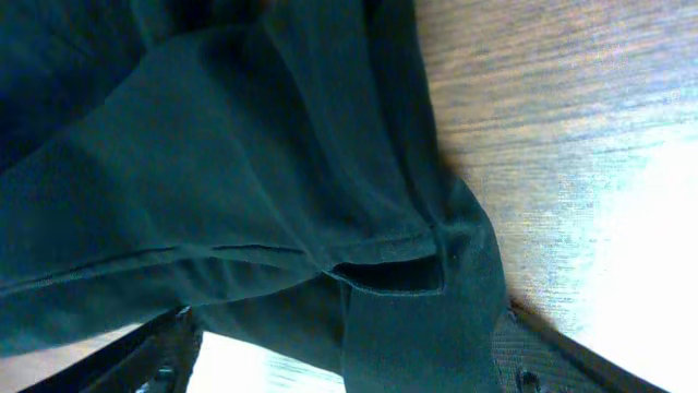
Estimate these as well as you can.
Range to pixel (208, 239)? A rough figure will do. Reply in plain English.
About 18 cm.
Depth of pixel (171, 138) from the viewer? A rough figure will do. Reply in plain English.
About 16 cm.
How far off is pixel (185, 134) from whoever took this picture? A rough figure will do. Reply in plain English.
That's 16 cm.
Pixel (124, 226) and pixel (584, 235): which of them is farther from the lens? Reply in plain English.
The farther one is pixel (124, 226).
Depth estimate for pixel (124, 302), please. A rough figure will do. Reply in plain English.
Estimated at 21 cm.
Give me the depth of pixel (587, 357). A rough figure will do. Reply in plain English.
I'd say 7 cm.
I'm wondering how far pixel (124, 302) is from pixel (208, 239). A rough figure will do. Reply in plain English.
Estimated: 8 cm.
